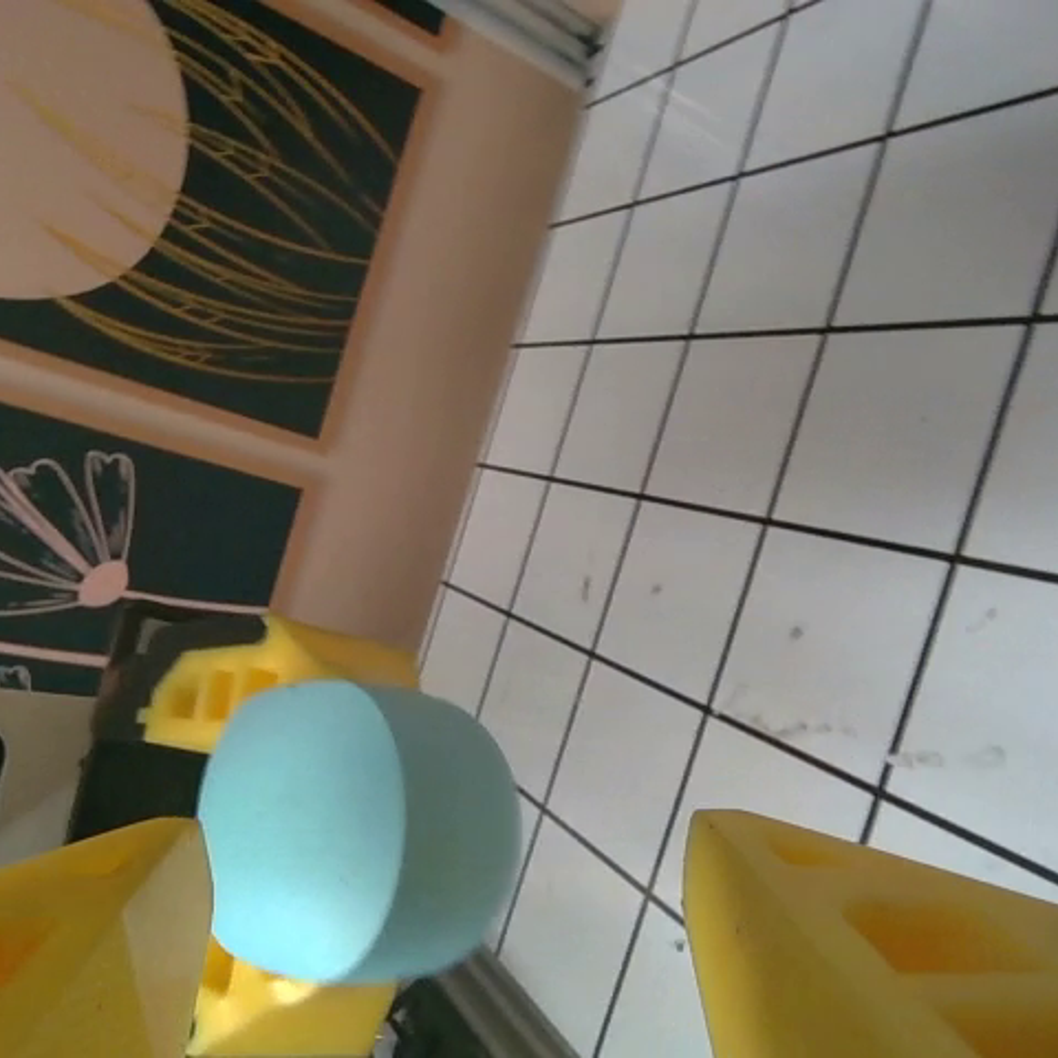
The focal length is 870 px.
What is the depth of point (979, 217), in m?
0.376
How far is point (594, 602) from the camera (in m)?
0.542
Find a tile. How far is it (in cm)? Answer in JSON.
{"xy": [836, 618], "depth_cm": 39.1}
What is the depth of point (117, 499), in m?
0.676
